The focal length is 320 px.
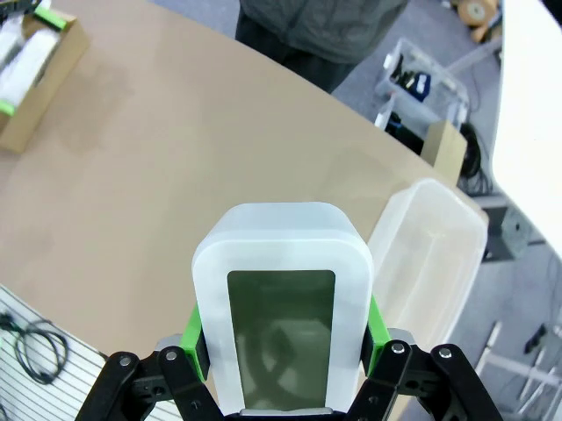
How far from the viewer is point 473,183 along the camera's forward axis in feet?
5.80

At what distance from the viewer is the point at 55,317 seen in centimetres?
43.4

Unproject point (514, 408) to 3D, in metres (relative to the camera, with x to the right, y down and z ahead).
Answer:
(2.195, 1.804, 2.017)

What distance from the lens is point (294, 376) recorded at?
117 mm

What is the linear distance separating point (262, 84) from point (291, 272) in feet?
1.62

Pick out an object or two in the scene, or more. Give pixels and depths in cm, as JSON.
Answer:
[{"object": "tub", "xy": [435, 253], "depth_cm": 60.4}, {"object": "clock", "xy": [282, 303], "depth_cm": 10.8}]

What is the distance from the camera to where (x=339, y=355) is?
0.11 m

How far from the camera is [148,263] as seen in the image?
0.48 meters

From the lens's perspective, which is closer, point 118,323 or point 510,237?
point 118,323

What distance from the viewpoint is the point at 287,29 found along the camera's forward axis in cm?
59.8

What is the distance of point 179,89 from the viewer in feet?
1.62

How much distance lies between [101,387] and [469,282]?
0.60m

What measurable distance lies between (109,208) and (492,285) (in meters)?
2.33

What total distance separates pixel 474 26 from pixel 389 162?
229.0 cm

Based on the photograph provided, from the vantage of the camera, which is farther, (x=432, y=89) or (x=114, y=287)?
(x=432, y=89)

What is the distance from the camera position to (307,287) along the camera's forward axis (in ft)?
0.35

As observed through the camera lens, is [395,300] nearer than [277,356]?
No

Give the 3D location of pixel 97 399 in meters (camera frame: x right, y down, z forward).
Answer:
(-0.058, 0.057, 0.077)
